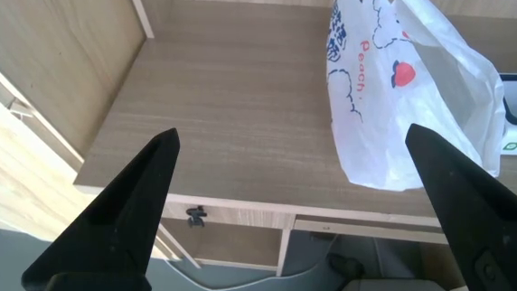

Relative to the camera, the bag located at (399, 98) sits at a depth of 33.5 cm.
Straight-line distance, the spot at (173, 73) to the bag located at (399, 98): 38.6 cm.
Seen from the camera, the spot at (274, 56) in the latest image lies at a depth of 57.4 cm.
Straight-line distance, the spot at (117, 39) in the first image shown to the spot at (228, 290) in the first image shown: 83.5 cm.
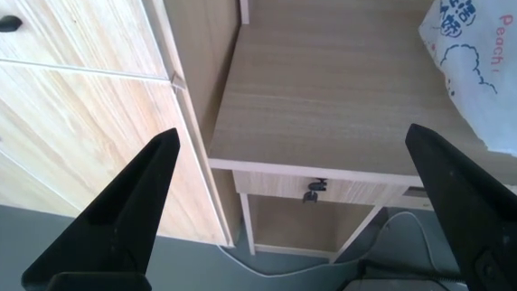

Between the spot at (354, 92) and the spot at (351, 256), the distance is 74.0 cm.
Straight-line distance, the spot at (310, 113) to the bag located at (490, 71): 25.5 cm.
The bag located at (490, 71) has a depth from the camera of 41.0 cm.
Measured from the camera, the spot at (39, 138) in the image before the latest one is 40.4 cm away.
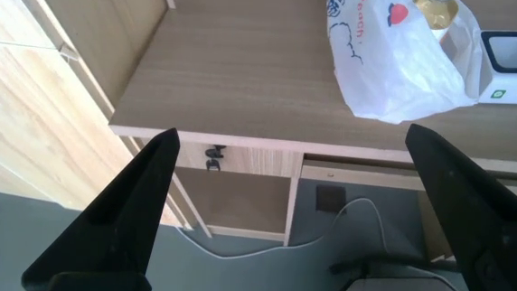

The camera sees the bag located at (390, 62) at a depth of 39.7 cm.
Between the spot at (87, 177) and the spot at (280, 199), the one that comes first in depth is the spot at (87, 177).
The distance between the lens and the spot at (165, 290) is 100.3 cm.
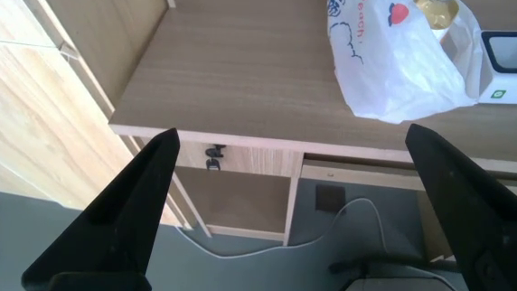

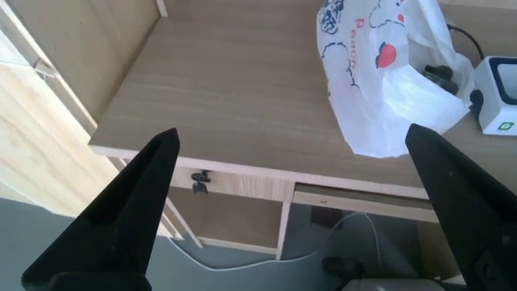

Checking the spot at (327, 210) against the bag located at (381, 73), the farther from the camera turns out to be the spot at (327, 210).
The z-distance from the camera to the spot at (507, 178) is 42.7 cm.
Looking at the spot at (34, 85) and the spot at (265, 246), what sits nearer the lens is the spot at (34, 85).
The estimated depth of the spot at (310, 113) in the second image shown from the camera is 48.7 cm.
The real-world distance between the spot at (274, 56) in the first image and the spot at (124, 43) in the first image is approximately 27.5 cm.
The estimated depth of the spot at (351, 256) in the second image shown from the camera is 104.9 cm.
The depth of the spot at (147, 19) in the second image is 30.2 cm.
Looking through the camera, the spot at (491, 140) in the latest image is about 46.3 cm away.
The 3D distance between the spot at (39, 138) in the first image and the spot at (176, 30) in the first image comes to 33.7 cm.
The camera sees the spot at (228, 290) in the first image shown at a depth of 99.6 cm.
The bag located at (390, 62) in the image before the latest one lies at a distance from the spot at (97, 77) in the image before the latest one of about 44.9 cm.
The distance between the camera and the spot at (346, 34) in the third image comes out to 47.6 cm.
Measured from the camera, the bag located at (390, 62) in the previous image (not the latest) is 39.7 cm away.
